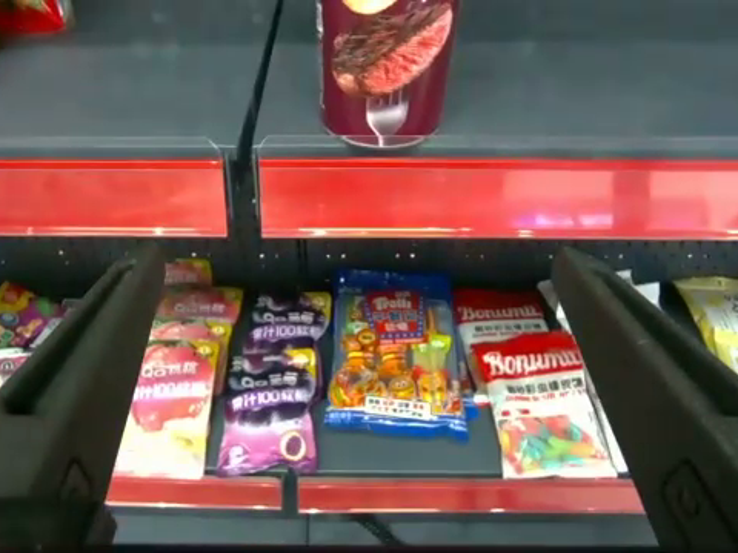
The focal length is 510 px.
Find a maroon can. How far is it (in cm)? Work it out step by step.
Pixel: (388, 69)
Edge pixels: (322, 73), (448, 73)
Size in the image = 448 - 322 = 126 px
Actual size ≈ 6.1 cm
Depth = focal length · actual size / size in the image = 510 · 6.1 / 126 = 24.7 cm
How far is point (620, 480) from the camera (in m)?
0.563
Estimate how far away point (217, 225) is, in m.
0.267
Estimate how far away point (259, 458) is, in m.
0.565
